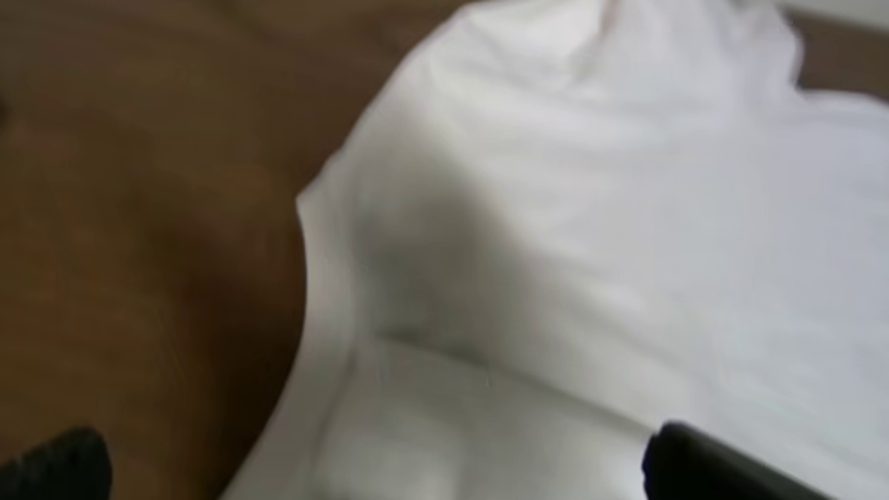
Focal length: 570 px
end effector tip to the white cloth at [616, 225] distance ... 20.9cm
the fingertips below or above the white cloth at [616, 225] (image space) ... below
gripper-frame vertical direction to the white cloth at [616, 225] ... down
